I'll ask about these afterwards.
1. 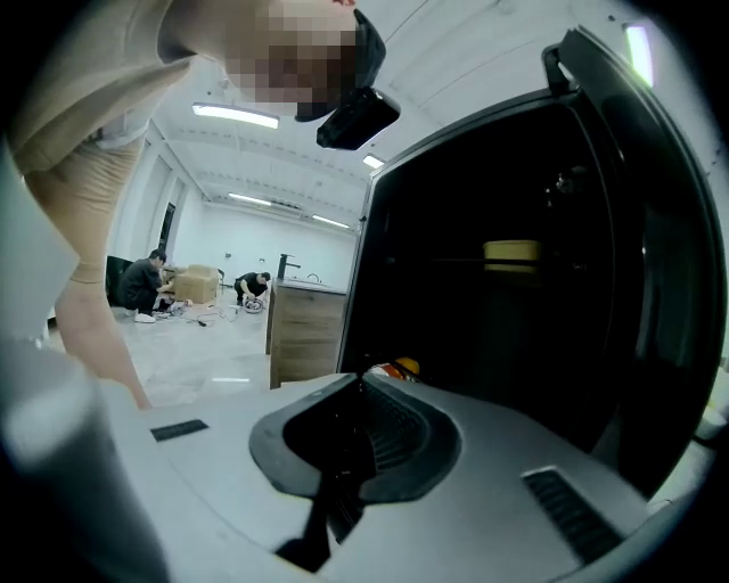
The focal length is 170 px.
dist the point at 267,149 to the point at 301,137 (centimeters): 74
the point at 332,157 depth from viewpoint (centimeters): 236
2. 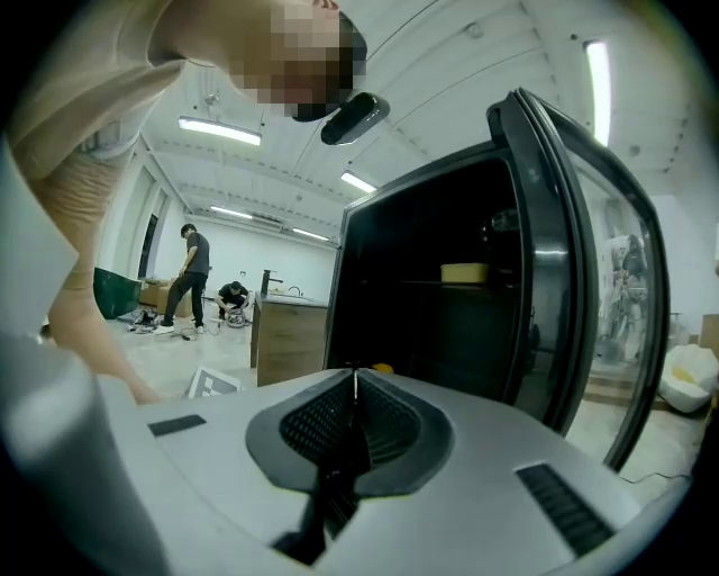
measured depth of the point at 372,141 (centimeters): 178
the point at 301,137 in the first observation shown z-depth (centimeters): 192
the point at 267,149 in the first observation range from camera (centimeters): 218
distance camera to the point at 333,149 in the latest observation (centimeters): 198
